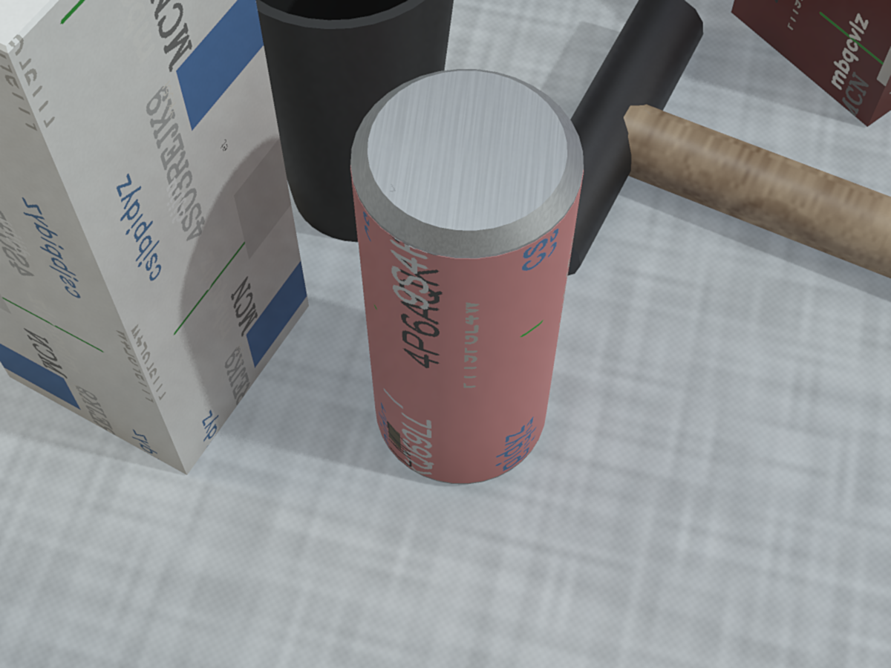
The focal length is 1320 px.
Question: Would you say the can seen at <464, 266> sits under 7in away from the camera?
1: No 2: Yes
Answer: 1: No

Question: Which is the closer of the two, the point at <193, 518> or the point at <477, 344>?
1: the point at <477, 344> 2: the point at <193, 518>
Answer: 1: the point at <477, 344>

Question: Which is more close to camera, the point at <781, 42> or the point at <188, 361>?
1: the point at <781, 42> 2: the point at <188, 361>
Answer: 2: the point at <188, 361>

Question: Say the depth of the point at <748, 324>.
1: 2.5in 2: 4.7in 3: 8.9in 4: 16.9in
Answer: 4: 16.9in

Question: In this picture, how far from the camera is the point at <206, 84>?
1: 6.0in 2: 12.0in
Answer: 2: 12.0in

